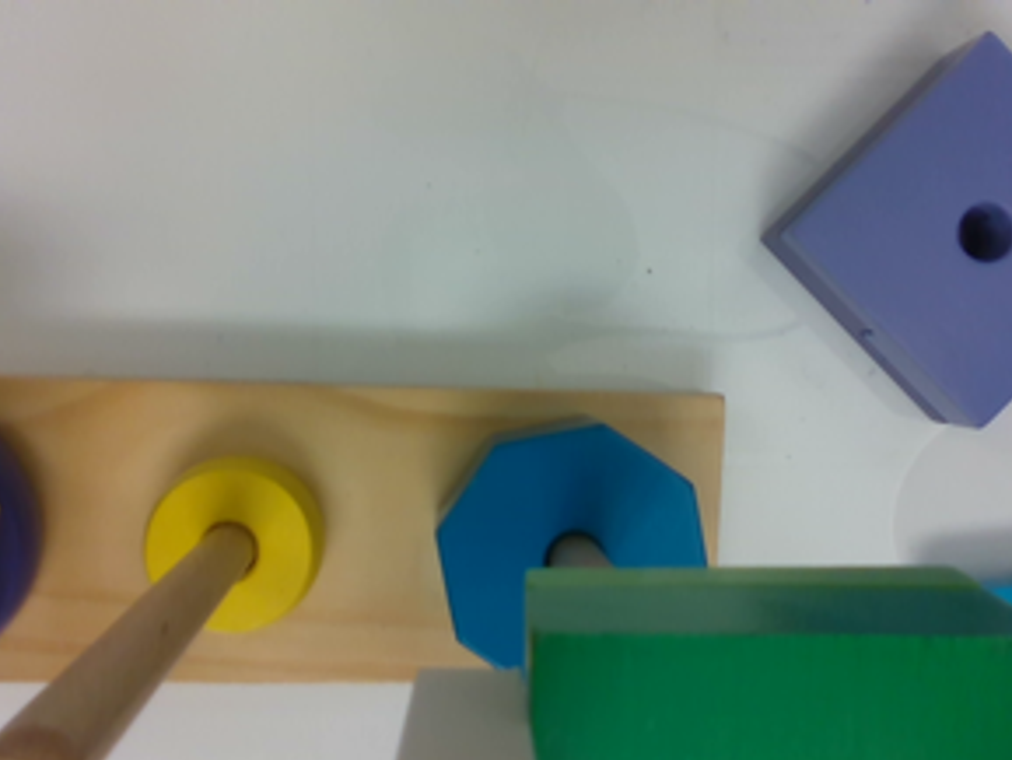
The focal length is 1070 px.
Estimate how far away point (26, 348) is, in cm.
31.7
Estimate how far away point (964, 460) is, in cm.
33.7
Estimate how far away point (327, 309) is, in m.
0.321
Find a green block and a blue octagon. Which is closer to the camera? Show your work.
Green block: pixel (782, 719), depth ≈ 12.6 cm
Blue octagon: pixel (520, 541), depth ≈ 28.1 cm
Depths: 12.6 < 28.1
Closer to the camera: green block
